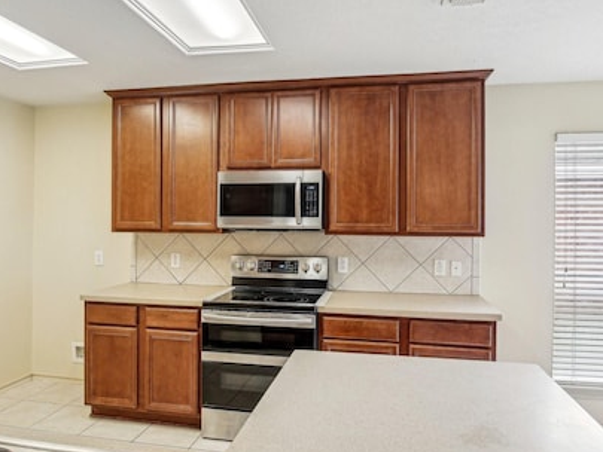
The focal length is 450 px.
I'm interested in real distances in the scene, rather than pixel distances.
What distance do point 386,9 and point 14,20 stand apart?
1784 millimetres

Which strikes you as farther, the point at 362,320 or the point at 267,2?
the point at 362,320

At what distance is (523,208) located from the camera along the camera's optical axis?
3210mm

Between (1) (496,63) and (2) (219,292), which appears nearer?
(1) (496,63)

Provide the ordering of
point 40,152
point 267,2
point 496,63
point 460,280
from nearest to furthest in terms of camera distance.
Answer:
1. point 267,2
2. point 496,63
3. point 460,280
4. point 40,152

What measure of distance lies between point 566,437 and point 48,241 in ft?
13.4

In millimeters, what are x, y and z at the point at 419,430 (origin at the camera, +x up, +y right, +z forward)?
(-501, 288, 1108)

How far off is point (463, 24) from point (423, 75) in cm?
74

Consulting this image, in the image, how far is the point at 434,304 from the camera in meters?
2.92

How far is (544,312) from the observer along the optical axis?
10.5ft

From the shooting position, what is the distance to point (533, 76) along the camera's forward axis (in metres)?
3.01

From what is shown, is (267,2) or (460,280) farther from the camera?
(460,280)

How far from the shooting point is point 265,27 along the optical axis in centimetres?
224

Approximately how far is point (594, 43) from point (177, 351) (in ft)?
10.2

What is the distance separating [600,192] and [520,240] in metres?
0.61

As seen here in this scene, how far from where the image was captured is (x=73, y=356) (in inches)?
153

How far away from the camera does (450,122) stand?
9.73 feet

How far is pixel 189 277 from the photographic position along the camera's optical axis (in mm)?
3626

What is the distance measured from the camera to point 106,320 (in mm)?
3125

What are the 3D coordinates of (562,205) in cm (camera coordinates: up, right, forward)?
(14, 183, 317)

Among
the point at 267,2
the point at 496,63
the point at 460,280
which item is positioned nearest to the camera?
the point at 267,2

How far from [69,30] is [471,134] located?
2436 mm

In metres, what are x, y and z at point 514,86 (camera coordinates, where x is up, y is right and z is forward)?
(1.00, 1.52, 3.20)
